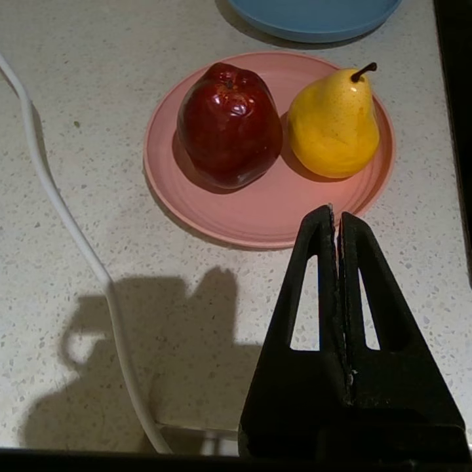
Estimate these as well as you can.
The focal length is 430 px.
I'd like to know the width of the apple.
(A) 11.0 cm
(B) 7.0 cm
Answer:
B
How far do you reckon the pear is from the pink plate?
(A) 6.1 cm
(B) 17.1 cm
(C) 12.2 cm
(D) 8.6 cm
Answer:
D
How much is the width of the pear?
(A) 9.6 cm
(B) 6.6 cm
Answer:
B
